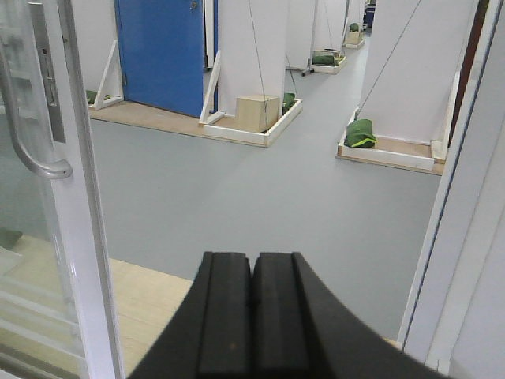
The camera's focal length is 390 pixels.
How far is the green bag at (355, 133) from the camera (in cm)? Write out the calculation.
Physical size ≈ 17.9 cm
Edge pixels: (346, 133), (372, 133)
Size in pixels = 372 - 346 = 26 px
Distance from the camera = focal length · physical size / size in pixels = 390 · 17.9 / 26 = 268.5 cm
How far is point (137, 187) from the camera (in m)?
2.276
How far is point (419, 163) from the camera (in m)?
2.643
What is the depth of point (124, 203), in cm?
211.5
